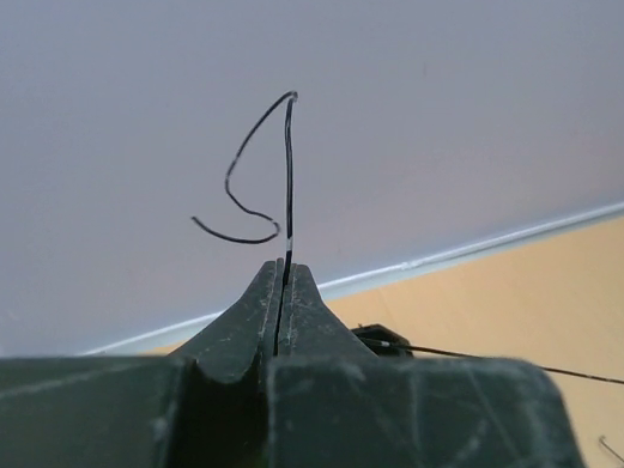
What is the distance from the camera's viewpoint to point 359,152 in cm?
62.4

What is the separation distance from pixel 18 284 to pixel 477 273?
66.9 cm

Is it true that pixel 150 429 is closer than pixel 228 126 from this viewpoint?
Yes

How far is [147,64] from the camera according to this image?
48.3cm

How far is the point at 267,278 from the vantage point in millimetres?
127

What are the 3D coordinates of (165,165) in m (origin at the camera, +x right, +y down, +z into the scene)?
(-0.178, -0.083, 0.566)

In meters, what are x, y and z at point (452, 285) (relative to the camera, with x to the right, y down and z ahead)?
(0.217, 0.080, 0.733)

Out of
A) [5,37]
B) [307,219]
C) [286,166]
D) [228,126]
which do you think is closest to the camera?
[5,37]

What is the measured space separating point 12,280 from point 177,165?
28.3cm

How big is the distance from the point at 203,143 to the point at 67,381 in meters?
0.550

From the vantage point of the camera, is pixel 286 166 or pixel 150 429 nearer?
pixel 150 429

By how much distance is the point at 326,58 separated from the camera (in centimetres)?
52.8

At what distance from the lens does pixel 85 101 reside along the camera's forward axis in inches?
19.39

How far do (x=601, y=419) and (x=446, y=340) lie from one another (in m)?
0.198

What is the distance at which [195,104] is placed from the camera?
0.526 meters

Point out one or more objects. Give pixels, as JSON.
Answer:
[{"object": "dark cable", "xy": [288, 165]}]

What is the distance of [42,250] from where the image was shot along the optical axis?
0.601 meters

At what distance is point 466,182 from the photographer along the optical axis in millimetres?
706
